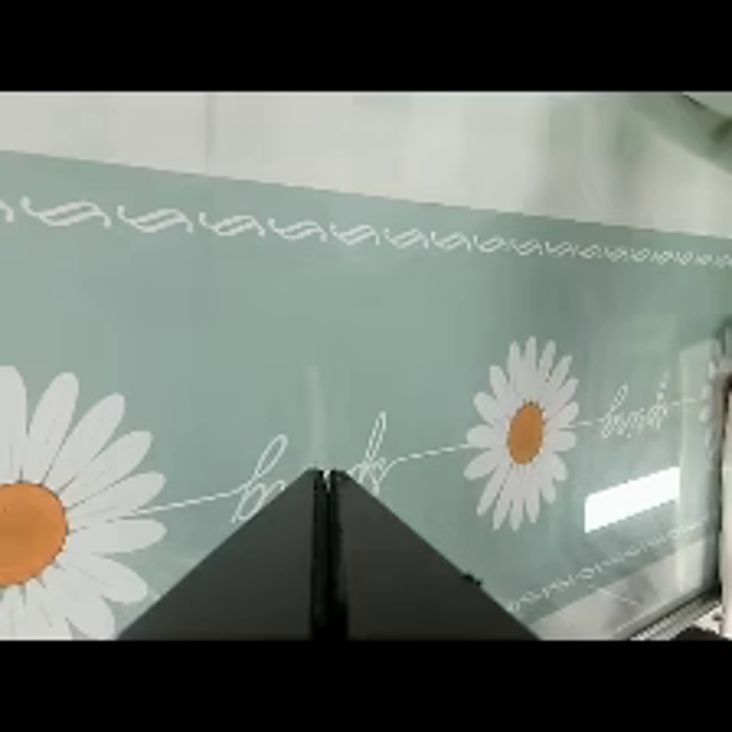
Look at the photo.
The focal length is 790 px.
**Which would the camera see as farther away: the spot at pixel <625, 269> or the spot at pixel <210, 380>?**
The spot at pixel <625, 269> is farther.

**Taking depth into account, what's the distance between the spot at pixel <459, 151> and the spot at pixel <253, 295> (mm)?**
Roughly 149 millimetres in a straight line.

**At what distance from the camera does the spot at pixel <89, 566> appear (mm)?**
Approximately 295 millimetres.

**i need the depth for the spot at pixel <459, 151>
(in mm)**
Roughly 406 millimetres.

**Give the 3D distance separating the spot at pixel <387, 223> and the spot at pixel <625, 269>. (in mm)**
238 millimetres

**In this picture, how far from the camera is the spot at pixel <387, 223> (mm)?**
I'd estimate 378 millimetres.

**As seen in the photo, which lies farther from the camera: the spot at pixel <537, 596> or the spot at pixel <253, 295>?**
the spot at pixel <537, 596>

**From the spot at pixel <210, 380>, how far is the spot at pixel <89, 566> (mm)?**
approx 85 millimetres

